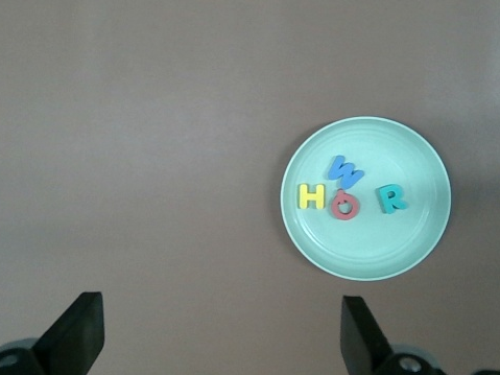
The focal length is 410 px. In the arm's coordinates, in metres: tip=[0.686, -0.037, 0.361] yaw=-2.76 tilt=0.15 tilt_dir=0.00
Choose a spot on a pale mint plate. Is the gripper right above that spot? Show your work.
Pale mint plate: at (374, 236)
Going straight down, the gripper lands at: (278, 203)
Offset right in the image ~ 0.118 m
Offset up in the image ~ -0.045 m
Image right, in the arm's axes = (cos(yaw), sin(yaw)) = (cos(-2.76), sin(-2.76)) = (-0.928, -0.372)
Image up, in the arm's axes = (-sin(yaw), cos(yaw)) = (0.372, -0.928)
Move = offset right * image right + offset up * image up = 0.118 * (-0.928, -0.372) + (-0.045) * (0.372, -0.928) = (-0.126, -0.002) m
New position = tip + move = (0.686, -0.037) + (-0.126, -0.002) = (0.560, -0.039) m
Length of the move = sqrt((-0.126)**2 + (-0.002)**2) = 0.126 m
Lined up (within 0.02 m)? 0.126 >= 0.02, so no
